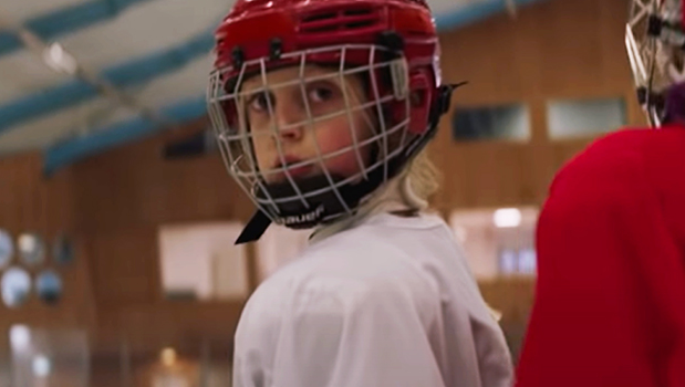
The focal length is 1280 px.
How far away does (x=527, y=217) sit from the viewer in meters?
18.3

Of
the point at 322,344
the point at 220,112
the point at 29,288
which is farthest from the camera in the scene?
the point at 29,288

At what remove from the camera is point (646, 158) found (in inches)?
44.4

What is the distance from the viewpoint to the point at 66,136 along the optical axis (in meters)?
18.9

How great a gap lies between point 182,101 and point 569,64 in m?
5.66

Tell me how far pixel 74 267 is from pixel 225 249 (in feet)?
7.43

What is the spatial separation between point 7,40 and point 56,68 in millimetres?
1353

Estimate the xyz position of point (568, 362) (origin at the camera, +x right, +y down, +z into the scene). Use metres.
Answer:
(0.19, 0.14, 1.07)

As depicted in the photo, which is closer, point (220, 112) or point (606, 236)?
point (606, 236)

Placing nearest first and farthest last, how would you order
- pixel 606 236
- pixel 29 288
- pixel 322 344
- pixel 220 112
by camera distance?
1. pixel 606 236
2. pixel 322 344
3. pixel 220 112
4. pixel 29 288

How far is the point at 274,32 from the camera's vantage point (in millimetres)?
1492

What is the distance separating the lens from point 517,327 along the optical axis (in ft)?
7.66

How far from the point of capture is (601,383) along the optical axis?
1054mm

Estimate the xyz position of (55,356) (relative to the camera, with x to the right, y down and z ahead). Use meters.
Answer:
(-3.84, 2.19, 17.05)

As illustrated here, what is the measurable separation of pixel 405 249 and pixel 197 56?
1510 cm

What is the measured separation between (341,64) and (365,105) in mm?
54

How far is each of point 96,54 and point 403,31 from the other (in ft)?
48.7

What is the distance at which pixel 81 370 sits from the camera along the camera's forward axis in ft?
55.6

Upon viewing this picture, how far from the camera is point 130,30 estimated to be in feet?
50.8

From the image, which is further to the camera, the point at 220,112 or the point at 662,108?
the point at 220,112

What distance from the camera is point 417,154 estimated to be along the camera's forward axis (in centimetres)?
159

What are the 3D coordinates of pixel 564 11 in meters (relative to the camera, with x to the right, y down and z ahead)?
(3.25, -2.66, 18.91)
